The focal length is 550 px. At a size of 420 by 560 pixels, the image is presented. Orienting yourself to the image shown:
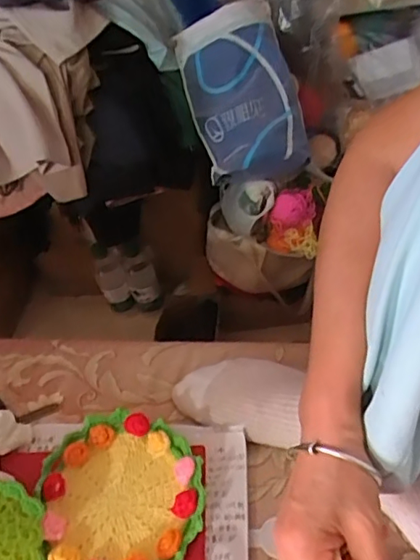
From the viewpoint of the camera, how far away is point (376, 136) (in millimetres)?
387

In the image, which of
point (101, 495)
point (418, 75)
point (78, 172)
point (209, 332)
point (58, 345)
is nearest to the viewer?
point (101, 495)

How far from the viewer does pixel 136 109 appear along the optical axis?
91.2 cm

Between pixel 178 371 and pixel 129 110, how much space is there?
500 mm

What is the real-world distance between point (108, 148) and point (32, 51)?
0.176 meters

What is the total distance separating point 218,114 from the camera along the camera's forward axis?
90.9cm

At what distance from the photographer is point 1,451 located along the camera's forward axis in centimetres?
51.1

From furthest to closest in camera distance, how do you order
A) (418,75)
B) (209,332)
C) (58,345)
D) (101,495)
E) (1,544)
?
1. (209,332)
2. (418,75)
3. (58,345)
4. (101,495)
5. (1,544)

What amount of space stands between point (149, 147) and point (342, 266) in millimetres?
599

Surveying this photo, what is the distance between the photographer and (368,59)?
95.7cm

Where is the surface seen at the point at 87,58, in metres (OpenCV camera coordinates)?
(-0.190, -0.344, 0.851)

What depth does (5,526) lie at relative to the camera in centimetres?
41.9

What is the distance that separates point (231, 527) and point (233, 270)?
62.7 centimetres

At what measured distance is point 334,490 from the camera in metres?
0.337

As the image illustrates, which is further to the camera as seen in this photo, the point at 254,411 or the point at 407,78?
the point at 407,78

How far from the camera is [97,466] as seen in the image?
1.662 ft

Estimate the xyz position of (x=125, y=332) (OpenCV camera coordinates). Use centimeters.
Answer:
(-23.0, 14.3, 149.6)

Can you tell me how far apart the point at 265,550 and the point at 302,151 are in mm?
621

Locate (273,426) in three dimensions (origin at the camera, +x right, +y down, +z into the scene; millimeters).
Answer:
(60, 138, 515)

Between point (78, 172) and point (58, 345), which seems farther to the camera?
point (78, 172)

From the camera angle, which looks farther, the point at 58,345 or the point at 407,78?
the point at 407,78

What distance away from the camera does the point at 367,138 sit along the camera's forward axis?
1.287 ft

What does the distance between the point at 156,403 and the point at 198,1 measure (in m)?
0.813
